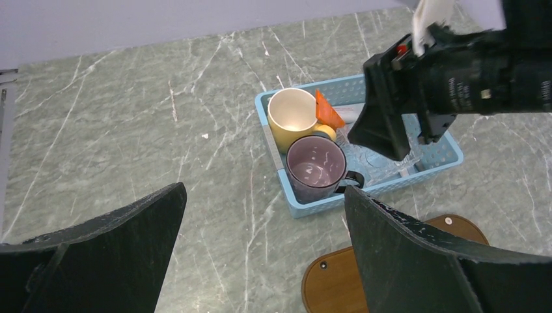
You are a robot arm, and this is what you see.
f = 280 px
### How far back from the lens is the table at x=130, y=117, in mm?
524 mm

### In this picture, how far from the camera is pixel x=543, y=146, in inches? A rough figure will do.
23 in

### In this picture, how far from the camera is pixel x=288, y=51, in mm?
643 mm

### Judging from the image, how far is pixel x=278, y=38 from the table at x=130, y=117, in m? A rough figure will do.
0.37 m

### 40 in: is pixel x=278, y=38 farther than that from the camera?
No

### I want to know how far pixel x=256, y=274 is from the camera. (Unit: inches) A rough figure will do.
16 in

